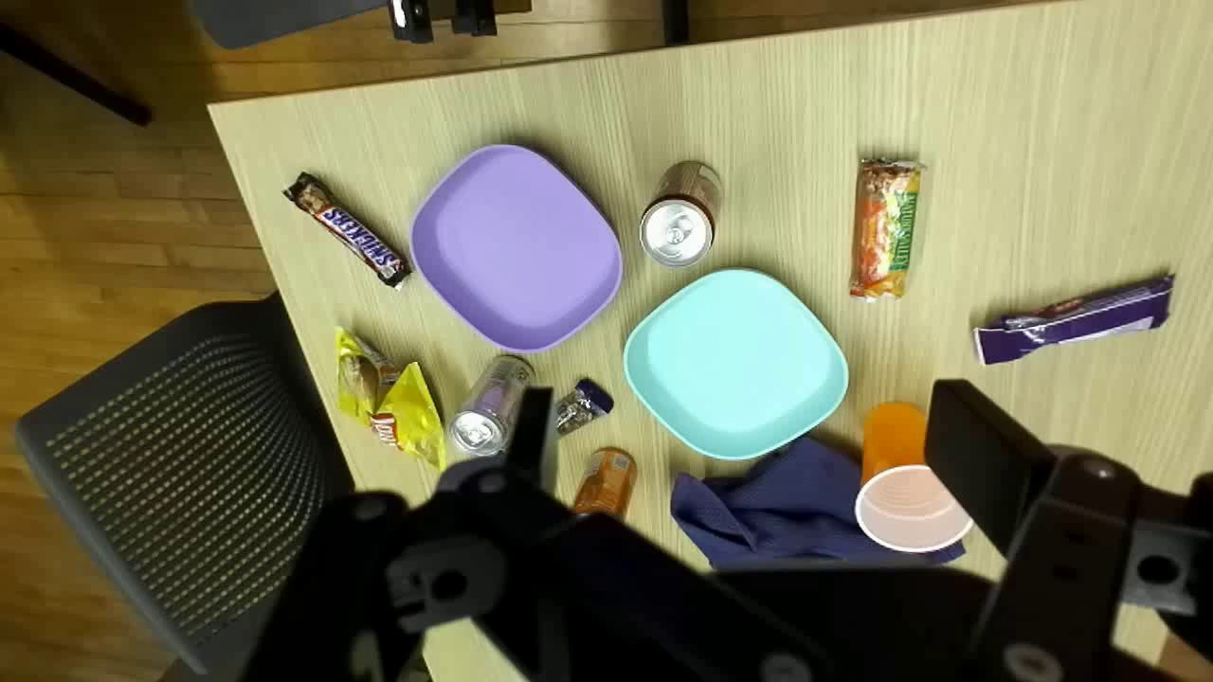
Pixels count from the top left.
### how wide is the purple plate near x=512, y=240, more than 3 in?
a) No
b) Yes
b) Yes

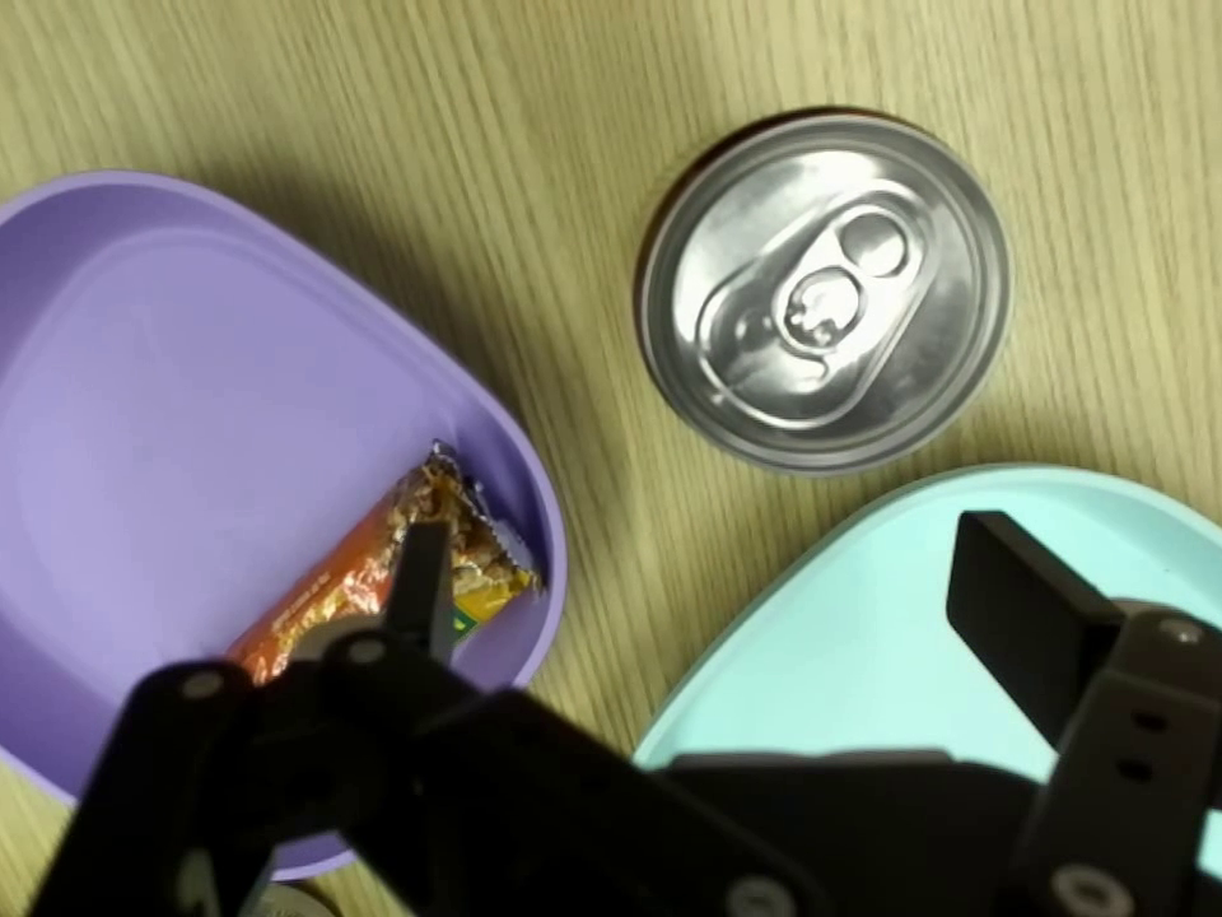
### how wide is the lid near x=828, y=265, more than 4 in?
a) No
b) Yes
a) No

